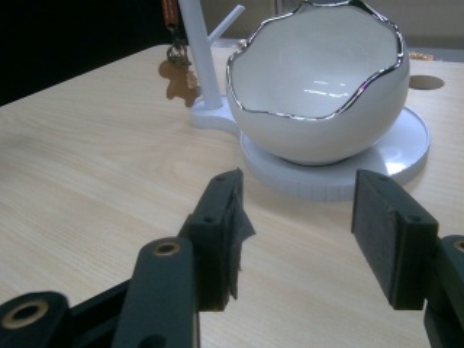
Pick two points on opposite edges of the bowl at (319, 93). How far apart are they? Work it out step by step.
Physical size ~ 12.2 cm
Opposite edges: (236, 121), (404, 45)
Size in the image = sqrt((404 - 236)**2 + (121 - 45)**2) = 184 px
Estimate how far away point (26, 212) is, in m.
0.258
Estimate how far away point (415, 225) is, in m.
0.070
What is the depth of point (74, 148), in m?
0.336
